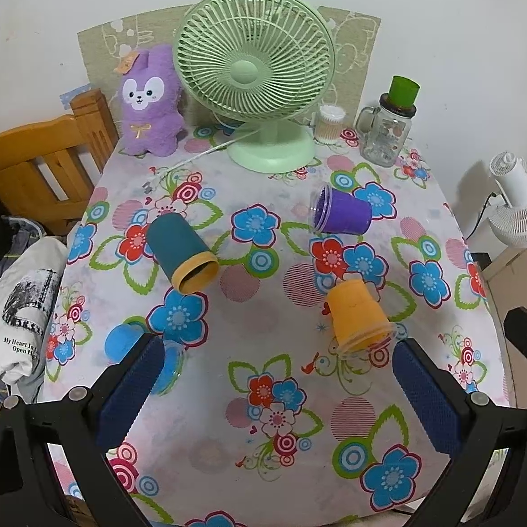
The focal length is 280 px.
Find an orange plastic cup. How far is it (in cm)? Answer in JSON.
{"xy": [357, 316], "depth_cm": 29.4}
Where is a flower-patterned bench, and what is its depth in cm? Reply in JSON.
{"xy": [274, 429], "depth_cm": 27.8}
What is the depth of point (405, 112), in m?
0.411
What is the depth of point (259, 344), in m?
0.331
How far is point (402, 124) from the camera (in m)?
0.432
